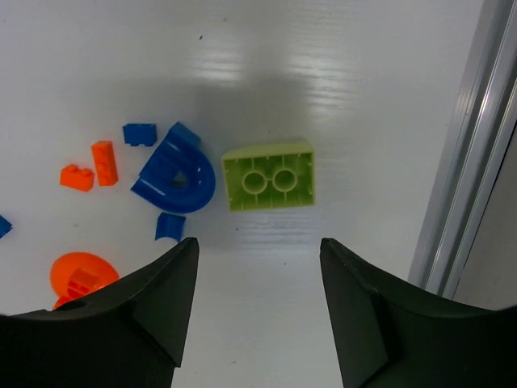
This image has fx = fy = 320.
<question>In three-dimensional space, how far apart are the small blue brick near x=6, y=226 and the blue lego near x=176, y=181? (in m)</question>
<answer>0.113</answer>
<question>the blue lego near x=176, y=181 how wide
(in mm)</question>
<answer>38</answer>
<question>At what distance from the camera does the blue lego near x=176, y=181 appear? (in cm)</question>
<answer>18.7</answer>
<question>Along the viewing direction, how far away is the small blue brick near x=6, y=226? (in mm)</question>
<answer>196</answer>
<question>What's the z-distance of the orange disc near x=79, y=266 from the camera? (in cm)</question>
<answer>20.9</answer>
